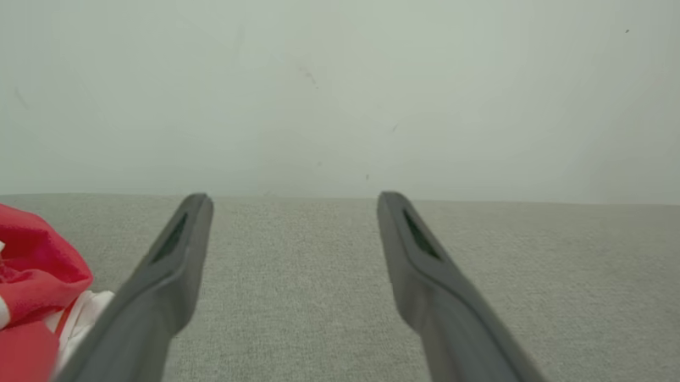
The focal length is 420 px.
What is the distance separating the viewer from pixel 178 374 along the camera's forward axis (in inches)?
8.80

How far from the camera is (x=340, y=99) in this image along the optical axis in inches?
25.23

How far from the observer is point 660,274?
1.247ft

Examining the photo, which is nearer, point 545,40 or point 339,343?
point 339,343

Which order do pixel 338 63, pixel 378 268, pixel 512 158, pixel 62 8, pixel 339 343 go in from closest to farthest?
pixel 339 343 < pixel 378 268 < pixel 62 8 < pixel 338 63 < pixel 512 158

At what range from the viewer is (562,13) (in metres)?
0.67

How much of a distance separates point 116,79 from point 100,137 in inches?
3.72

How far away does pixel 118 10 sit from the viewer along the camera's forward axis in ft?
1.60

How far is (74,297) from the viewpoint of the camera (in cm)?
20.2

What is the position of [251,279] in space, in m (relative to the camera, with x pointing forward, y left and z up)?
(0.297, 0.063, -0.063)

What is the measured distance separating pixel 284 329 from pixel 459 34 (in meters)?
0.54

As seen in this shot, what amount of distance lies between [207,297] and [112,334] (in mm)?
221

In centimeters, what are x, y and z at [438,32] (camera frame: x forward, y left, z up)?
(62.9, -14.9, 24.0)

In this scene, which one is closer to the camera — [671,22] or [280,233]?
[280,233]

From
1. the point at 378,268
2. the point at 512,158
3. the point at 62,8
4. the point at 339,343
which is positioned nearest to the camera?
the point at 339,343

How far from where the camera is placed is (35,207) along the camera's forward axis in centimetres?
34.1

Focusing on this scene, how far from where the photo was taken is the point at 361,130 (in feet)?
2.23

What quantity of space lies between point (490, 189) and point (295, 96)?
1.371 ft

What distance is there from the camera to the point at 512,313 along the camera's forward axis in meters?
0.31

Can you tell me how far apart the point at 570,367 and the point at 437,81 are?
485 mm

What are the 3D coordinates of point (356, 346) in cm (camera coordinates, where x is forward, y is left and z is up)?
(26.1, -0.9, -9.2)

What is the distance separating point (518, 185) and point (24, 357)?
815 millimetres
